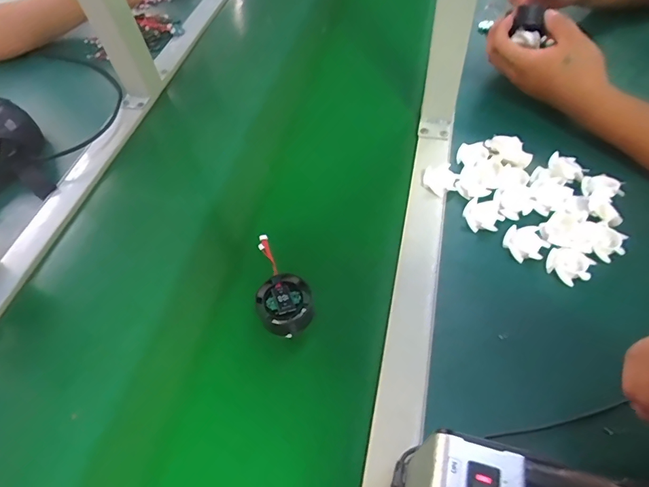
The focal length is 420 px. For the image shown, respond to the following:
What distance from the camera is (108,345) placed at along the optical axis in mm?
593

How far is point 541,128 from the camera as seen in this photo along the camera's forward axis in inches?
22.10

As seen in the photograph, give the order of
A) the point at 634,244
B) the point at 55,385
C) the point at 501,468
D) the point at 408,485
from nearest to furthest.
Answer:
the point at 501,468 < the point at 408,485 < the point at 634,244 < the point at 55,385

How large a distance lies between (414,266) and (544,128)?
27.5 centimetres

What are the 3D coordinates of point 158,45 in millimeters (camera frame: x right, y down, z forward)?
(-283, -337, 716)

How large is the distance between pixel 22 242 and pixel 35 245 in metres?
0.014

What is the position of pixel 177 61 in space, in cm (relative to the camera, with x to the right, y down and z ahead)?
(-23.5, -29.2, 67.5)

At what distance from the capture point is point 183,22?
2.485 feet

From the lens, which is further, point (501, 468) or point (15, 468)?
point (15, 468)

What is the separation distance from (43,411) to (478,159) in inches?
24.10

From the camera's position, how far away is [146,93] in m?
0.628

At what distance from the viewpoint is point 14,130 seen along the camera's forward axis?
54.8 cm

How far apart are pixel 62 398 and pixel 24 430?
5.1cm

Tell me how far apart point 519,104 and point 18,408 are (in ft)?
2.450

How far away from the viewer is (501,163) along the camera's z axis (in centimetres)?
47.4

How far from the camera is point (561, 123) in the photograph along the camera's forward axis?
53.9 centimetres

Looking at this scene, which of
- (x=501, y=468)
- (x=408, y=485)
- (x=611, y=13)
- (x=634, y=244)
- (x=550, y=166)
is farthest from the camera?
(x=611, y=13)

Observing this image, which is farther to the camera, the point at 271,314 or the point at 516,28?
the point at 516,28

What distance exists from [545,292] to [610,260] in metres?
0.075

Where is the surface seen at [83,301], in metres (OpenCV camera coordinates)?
(-0.331, 0.080, 0.579)

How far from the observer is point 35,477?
1.616 ft

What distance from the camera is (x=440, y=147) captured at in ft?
1.728

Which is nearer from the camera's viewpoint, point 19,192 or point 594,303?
point 594,303
